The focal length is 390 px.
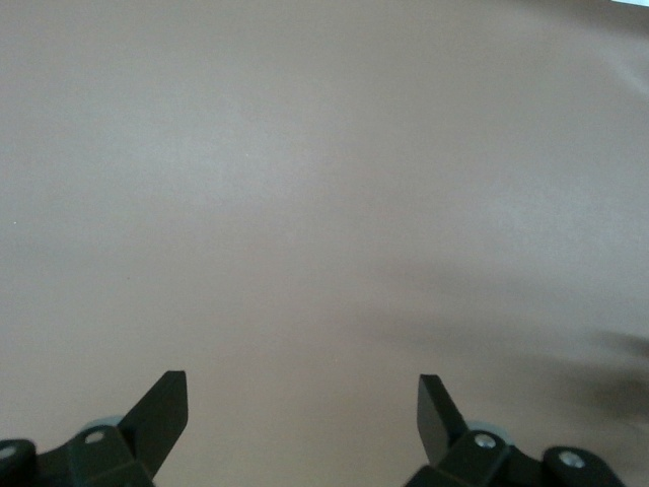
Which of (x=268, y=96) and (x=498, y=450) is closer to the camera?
(x=498, y=450)

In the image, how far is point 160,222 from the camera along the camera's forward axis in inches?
23.93

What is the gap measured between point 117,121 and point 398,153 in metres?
0.431

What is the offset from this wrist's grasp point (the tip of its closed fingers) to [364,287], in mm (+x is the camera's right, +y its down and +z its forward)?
(67, -1, 446)

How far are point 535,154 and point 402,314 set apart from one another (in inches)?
12.39

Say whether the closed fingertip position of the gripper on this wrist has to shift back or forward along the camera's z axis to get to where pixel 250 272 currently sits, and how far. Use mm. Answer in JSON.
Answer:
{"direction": "forward", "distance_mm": 447}

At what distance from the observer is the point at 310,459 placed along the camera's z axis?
2.081 ft

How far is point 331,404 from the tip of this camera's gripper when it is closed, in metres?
0.499

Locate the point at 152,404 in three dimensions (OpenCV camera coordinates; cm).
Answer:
(-5.5, 4.9, 12.3)

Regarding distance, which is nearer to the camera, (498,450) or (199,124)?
(498,450)

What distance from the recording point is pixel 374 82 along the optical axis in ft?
1.918

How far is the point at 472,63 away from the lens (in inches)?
22.81

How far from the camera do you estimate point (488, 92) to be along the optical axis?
582 millimetres

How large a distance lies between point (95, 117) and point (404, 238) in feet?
1.665

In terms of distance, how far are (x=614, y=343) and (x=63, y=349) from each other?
0.875 m

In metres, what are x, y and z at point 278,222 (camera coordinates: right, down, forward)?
(-0.076, -0.039, 0.605)

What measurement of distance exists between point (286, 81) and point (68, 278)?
0.460m

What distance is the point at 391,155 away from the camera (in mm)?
593

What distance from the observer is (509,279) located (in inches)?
23.81

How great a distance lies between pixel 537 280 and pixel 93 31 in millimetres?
774

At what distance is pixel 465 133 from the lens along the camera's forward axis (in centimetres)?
58.8

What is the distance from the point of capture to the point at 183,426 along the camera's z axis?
0.149 metres

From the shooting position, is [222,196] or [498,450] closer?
[498,450]

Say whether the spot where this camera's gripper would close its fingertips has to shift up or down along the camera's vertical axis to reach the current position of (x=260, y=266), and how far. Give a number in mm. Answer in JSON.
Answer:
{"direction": "up", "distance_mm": 34}

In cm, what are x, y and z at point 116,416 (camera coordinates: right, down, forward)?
(-34.5, 27.5, 63.6)
